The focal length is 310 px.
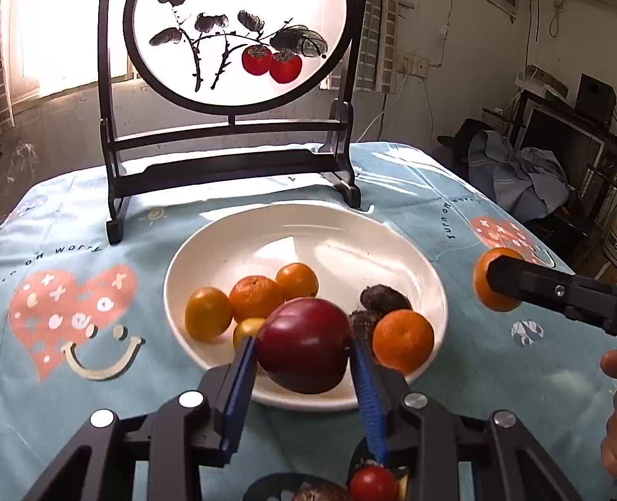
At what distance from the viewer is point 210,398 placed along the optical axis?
0.08 metres

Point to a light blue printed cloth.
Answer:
(29, 372)

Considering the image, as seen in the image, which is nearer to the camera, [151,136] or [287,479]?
[287,479]

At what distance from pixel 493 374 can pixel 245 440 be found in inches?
8.69

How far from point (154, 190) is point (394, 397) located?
16.16 inches

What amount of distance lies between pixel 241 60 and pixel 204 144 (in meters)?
0.71

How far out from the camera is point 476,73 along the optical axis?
43.75 inches

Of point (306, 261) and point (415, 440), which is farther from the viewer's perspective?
point (306, 261)

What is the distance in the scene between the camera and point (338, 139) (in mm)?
456

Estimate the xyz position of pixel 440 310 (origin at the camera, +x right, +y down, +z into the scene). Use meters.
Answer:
(0.117, 0.052, 0.248)

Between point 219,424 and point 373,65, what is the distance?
1.05m

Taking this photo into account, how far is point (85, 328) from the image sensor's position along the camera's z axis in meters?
0.22

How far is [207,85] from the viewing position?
34.6cm

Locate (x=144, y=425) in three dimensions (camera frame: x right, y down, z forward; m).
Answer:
(-0.047, 0.049, 0.067)

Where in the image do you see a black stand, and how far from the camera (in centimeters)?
(227, 159), 41.5 centimeters

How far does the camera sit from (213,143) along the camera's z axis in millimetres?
983

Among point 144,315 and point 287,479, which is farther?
point 144,315

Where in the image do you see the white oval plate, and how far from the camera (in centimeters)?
(401, 248), 32.9 centimeters

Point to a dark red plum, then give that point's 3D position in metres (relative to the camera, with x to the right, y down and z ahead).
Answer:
(305,345), at (-0.001, 0.033, 0.104)

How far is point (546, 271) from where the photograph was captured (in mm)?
110

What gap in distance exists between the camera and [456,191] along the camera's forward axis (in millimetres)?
512
